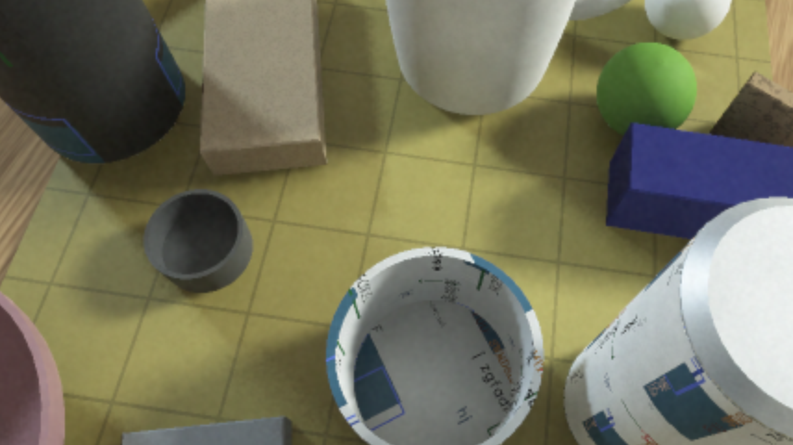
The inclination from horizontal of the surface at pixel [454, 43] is 87 deg.
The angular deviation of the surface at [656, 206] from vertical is 0 deg.
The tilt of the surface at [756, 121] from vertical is 0 deg.
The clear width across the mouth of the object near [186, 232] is 0.03 m.
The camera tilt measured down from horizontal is 66 deg.
